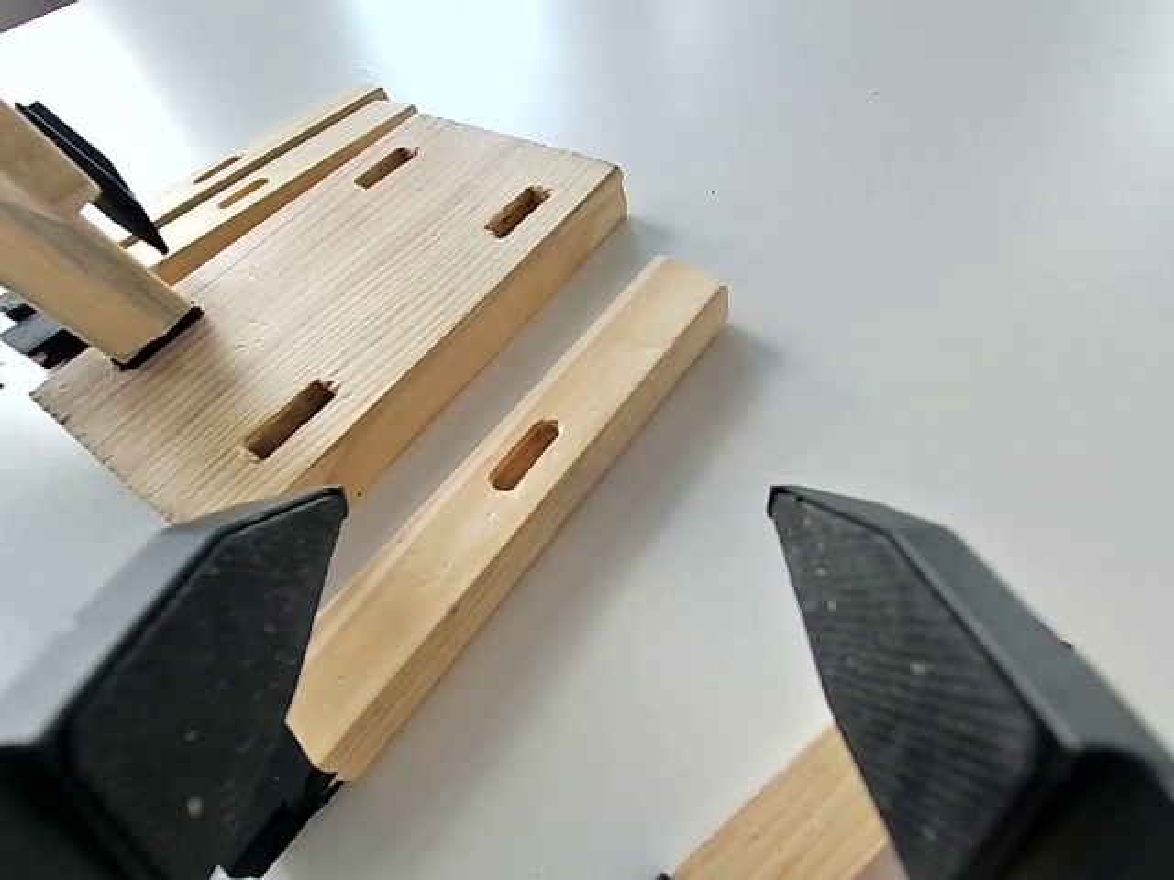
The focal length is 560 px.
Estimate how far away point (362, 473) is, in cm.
20.0
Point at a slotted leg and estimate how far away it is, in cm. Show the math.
Pixel: (551, 431)
Endpoints: (301, 742), (688, 267)
Apparent size = √((688 − 301)² + (742 − 267)²) = 613 px
Actual size ≈ 19.8 cm
Distance from the camera = focal length × actual size ÷ apparent size = 560 × 19.8 ÷ 613 = 18.1 cm
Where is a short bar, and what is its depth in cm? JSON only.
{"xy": [787, 835], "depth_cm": 12.5}
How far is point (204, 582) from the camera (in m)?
0.064
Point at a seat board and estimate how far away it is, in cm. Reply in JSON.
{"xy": [365, 292], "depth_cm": 22.4}
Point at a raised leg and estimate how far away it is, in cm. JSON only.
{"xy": [76, 257], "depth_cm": 19.6}
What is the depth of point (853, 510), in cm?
7.8
